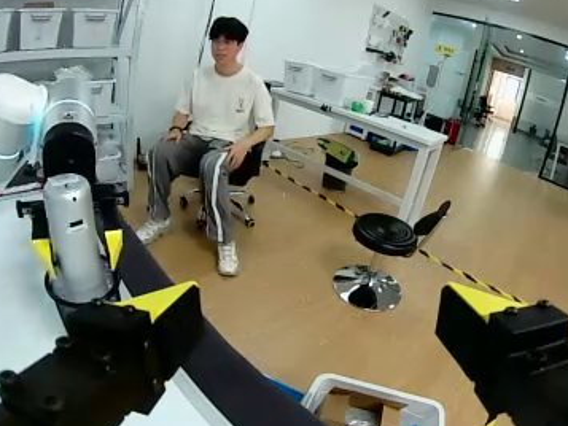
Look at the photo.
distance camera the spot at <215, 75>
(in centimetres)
I'd say 168.0 centimetres.
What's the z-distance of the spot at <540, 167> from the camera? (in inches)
About 184.3 inches.
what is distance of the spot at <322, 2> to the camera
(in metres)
It's roughly 3.264 metres from the lens.
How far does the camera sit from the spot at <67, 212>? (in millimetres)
256 millimetres or so.
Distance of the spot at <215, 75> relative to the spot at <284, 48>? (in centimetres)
Roughly 185.7 centimetres in a straight line.
